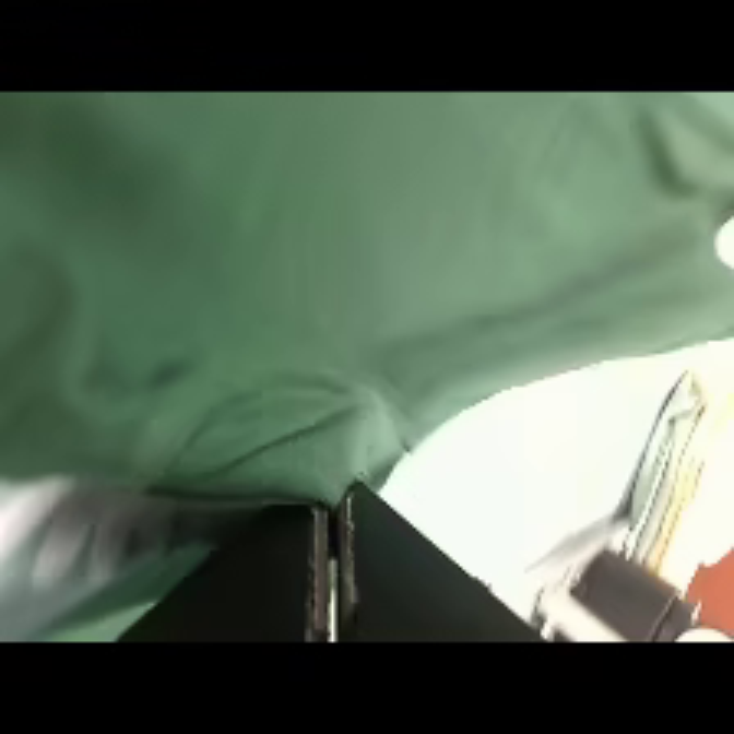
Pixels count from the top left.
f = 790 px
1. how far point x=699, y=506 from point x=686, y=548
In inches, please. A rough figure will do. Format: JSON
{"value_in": 2}
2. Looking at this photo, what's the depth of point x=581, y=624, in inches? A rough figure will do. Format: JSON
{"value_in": 26}
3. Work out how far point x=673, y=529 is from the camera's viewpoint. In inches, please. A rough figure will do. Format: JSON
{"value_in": 30}
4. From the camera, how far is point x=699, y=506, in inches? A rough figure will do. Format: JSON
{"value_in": 30}
